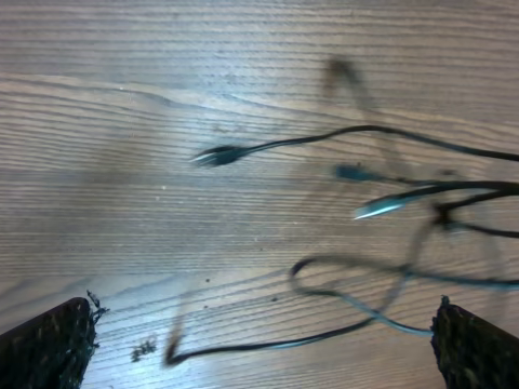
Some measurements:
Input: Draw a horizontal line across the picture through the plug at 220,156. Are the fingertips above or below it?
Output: below
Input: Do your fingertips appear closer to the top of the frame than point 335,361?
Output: yes
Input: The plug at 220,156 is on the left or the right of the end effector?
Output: left
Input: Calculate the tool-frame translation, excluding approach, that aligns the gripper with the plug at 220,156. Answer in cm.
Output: left: 4.3 cm / down: 3.5 cm
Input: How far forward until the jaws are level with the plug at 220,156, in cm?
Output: 22.6 cm
